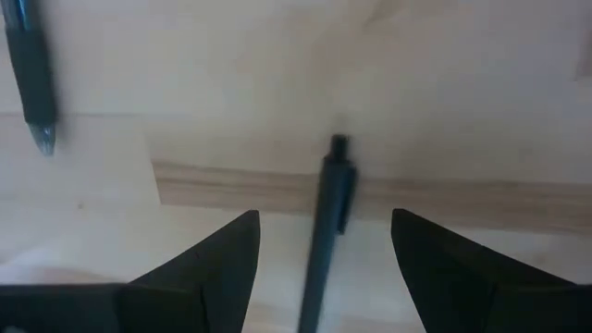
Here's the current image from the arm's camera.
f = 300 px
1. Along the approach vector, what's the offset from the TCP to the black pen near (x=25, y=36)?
Something like 3.5 centimeters.
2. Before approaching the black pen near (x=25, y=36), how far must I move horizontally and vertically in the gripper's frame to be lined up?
Go 12.0 centimeters left and 6.3 centimeters up.
